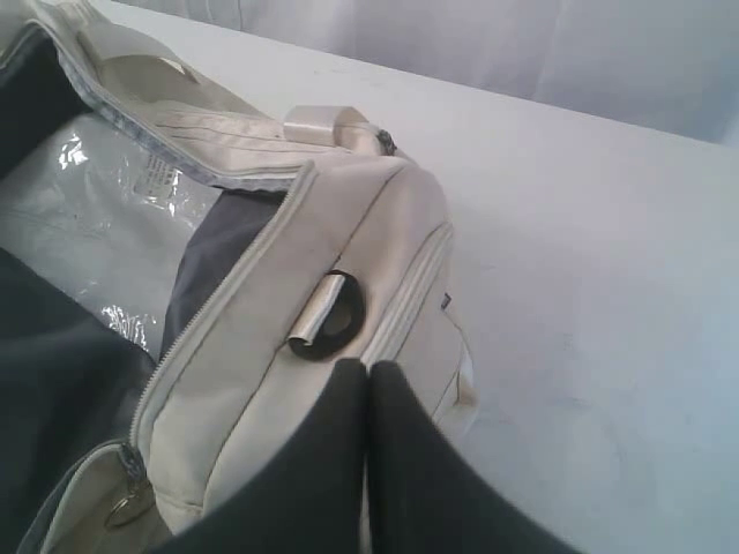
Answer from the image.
I want to know how far the surface at 394,174 is from the surface at 204,199. (in m) Reply in plain English.
Roughly 0.19 m.

How far away does the surface at 400,105 sit from the point where this was shot in m? Reply in plain English.
The camera is 0.67 m from the surface at 400,105.

Estimate depth: the surface at 394,174. (in m) Reply in plain English.
Estimated at 0.33 m.

What's the depth of the surface at 131,285 in this frame in m? Reply in plain English.
About 0.44 m.

